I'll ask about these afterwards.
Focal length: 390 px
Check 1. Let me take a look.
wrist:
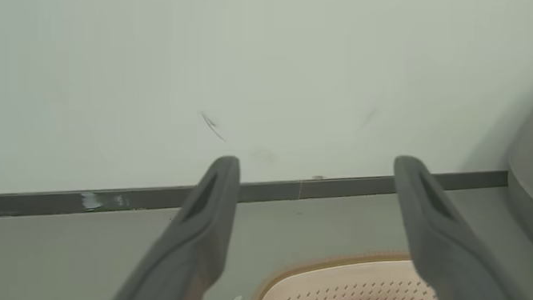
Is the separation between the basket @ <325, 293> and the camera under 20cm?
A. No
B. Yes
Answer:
A. No
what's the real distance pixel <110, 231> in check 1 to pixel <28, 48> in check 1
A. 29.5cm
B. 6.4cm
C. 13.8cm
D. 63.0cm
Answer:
A. 29.5cm
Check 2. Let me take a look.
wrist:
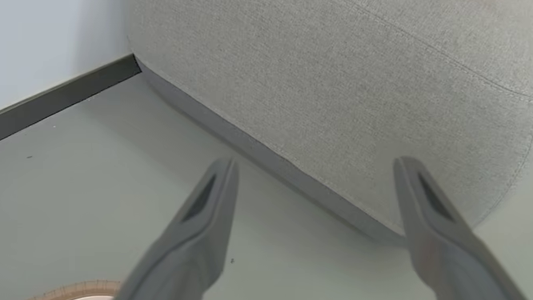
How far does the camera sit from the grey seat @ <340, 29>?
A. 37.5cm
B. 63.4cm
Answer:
A. 37.5cm
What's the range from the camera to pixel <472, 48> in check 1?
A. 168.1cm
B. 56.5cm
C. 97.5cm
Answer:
B. 56.5cm
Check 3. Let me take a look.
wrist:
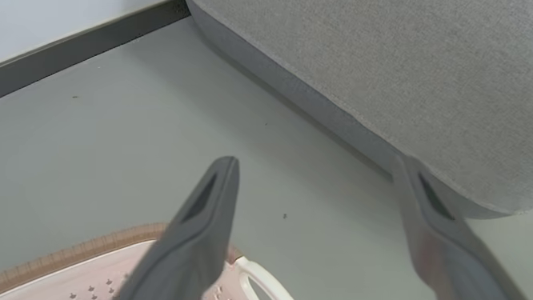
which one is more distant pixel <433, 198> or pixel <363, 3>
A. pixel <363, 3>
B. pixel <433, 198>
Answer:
A. pixel <363, 3>
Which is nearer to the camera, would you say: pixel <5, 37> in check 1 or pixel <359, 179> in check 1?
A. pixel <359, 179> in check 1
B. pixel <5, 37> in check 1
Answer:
B. pixel <5, 37> in check 1
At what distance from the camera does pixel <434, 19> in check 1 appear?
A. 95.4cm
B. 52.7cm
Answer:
B. 52.7cm
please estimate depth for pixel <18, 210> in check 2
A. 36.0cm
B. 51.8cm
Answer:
B. 51.8cm
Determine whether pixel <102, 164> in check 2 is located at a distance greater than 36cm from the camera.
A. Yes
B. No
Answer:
A. Yes
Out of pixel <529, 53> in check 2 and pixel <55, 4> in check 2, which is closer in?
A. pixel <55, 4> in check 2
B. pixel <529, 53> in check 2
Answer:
B. pixel <529, 53> in check 2
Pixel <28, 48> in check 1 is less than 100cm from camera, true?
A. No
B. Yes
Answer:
B. Yes
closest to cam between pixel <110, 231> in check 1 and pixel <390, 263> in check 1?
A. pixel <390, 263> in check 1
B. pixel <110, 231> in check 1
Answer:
A. pixel <390, 263> in check 1
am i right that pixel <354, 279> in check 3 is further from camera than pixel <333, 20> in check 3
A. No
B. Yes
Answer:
B. Yes
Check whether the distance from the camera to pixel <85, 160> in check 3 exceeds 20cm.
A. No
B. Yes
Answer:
B. Yes
